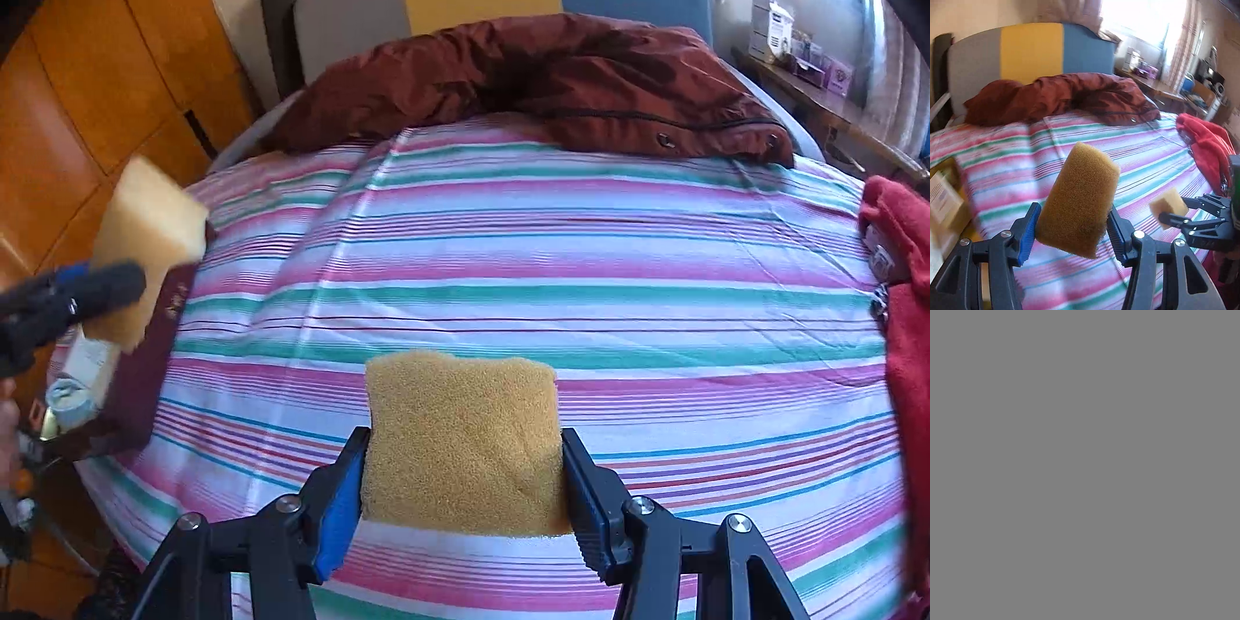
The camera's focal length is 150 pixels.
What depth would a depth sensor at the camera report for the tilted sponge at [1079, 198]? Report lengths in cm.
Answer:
9.6 centimetres
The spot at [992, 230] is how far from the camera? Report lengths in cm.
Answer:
17.2 centimetres
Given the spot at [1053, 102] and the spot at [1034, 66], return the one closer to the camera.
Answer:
the spot at [1053, 102]
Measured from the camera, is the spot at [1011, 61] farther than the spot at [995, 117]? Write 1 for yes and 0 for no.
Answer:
1
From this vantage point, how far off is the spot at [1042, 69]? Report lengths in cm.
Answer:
76.2 centimetres
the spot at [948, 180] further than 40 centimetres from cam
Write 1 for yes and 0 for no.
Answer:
0
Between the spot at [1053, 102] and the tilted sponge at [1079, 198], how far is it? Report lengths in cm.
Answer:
33.0 centimetres
